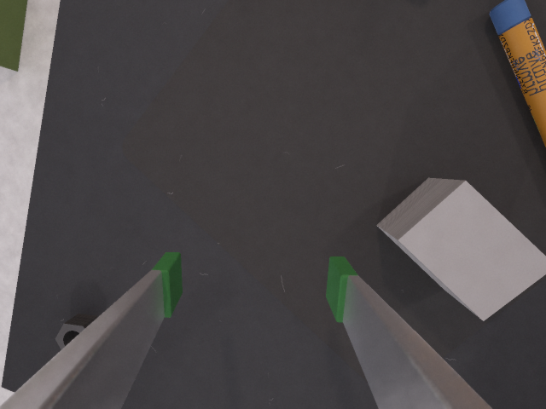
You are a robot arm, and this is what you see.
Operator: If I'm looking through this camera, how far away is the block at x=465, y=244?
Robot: About 0.134 m from the camera.
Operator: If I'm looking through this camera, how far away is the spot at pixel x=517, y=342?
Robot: About 0.174 m from the camera.
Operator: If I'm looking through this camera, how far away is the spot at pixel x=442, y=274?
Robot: About 0.137 m from the camera.
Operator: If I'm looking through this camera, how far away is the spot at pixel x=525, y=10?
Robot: About 0.140 m from the camera.
